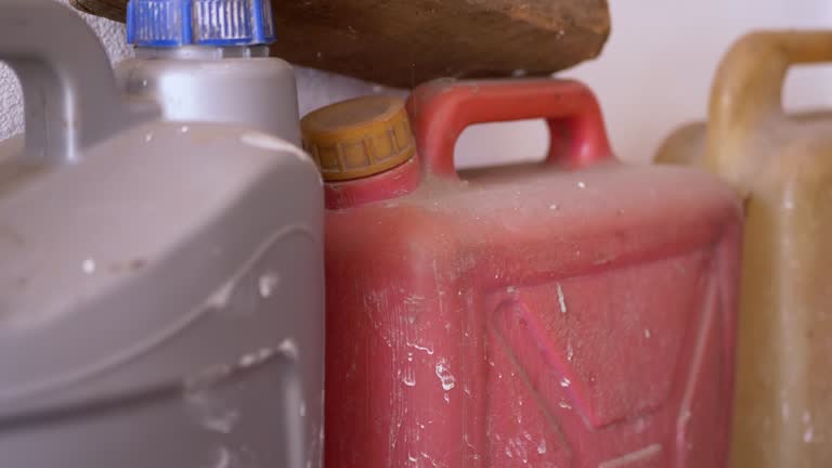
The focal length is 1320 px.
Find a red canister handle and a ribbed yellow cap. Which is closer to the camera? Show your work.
Red canister handle: at (507, 105), depth ≈ 67.5 cm
Ribbed yellow cap: at (359, 137), depth ≈ 60.3 cm
Depths: 60.3 < 67.5
Closer: ribbed yellow cap
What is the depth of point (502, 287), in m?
0.60
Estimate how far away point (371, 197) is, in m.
0.61
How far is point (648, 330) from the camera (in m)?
0.66
